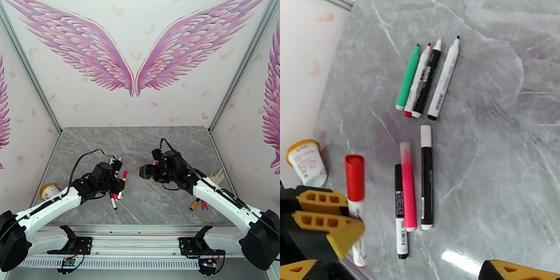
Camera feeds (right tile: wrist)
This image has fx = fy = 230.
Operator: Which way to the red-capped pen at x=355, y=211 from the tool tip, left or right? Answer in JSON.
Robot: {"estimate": "left"}
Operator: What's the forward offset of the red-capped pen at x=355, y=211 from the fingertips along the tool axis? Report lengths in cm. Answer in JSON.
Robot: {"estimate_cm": 9.5}
